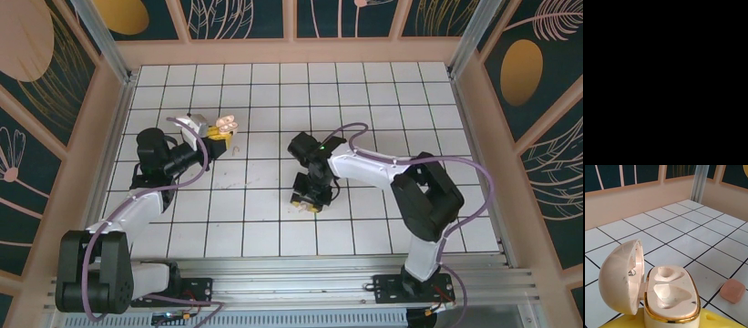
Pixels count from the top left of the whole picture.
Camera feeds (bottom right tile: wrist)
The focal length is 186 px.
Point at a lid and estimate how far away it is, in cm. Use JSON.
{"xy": [621, 277], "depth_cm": 6.9}
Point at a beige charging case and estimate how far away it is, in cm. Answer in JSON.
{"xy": [670, 300], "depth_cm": 7.7}
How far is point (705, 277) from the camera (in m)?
0.440
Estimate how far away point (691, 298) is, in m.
0.072
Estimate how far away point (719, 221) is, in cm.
72.6
